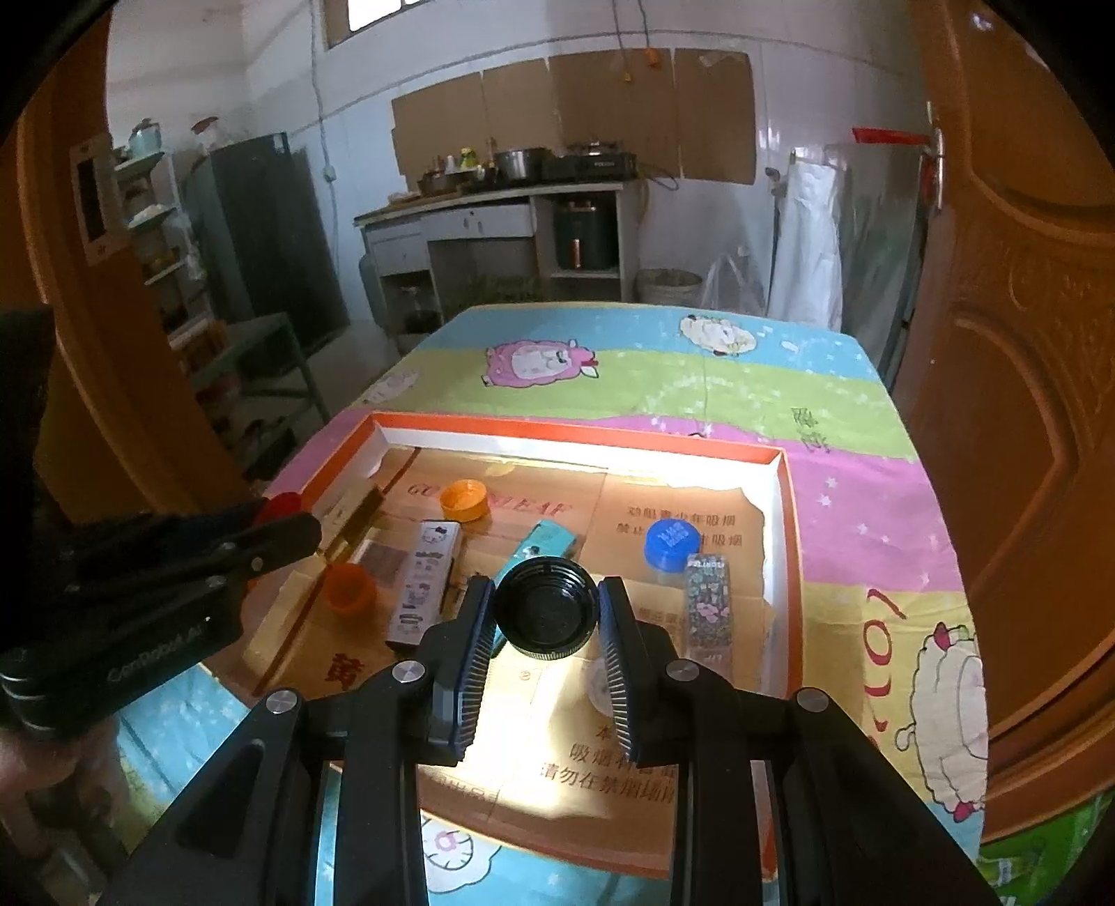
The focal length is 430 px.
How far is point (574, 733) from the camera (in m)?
0.161
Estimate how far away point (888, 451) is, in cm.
26.6
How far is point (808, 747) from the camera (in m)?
0.052
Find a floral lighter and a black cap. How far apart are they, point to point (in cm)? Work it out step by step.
Floral lighter: at (707, 611), depth ≈ 17.4 cm
Black cap: at (546, 616), depth ≈ 11.8 cm
Offset in the image plane ≈ 7.3 cm
Depth offset = 17.4 - 11.8 = 5.6 cm
Straight-line distance = √(offset in the image plane² + depth offset²) = √(7.3² + 5.6²) = 9.2 cm
